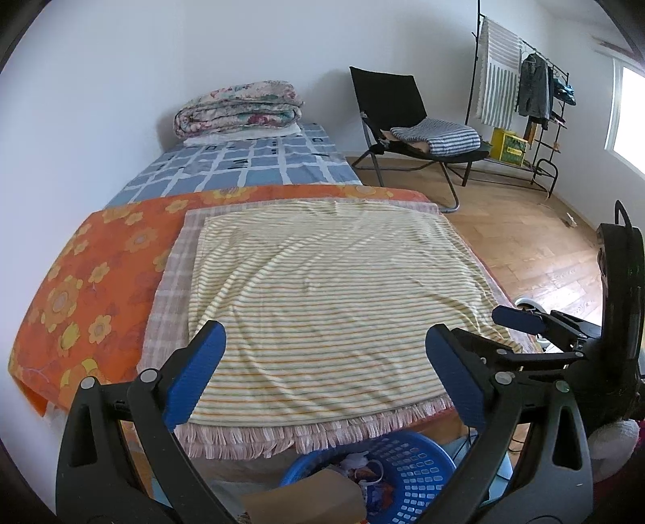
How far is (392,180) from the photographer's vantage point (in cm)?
157.8

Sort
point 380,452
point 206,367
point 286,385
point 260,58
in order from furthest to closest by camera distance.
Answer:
point 260,58 > point 380,452 > point 286,385 > point 206,367

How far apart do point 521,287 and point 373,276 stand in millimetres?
897

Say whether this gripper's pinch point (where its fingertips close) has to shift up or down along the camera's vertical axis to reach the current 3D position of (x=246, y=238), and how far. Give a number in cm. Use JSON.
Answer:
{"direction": "up", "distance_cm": 6.6}

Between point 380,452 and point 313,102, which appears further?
point 313,102

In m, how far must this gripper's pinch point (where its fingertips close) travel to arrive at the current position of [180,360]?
0.076

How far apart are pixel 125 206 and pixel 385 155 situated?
6.143 ft

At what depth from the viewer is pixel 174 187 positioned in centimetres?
74.0

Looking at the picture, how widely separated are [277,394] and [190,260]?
0.293m

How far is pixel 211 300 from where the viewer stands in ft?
1.135

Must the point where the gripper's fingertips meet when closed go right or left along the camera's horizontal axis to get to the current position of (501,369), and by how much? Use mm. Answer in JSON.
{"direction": "right", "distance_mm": 97}

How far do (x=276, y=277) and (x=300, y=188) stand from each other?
36.4 cm

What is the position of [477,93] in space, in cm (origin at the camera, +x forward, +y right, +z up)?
(134.8, 119.4, 125.5)

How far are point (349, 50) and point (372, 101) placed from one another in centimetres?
50.2

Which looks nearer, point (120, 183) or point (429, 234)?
point (429, 234)

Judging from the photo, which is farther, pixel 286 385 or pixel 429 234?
pixel 429 234

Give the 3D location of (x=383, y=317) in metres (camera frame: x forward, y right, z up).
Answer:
(0.351, 0.087, -0.093)

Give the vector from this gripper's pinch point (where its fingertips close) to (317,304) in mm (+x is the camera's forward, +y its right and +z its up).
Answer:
(233, -9, -39)

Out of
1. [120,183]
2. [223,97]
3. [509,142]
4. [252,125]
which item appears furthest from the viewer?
[509,142]

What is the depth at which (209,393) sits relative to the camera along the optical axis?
0.244 meters

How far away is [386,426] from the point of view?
23.5 centimetres

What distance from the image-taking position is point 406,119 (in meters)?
1.411

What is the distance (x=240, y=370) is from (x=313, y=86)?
1.836m

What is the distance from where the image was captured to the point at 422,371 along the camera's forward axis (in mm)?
287

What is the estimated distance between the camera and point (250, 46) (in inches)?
48.73

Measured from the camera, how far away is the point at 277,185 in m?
0.687

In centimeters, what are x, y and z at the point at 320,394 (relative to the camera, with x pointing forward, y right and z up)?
(26.1, -0.4, -16.5)
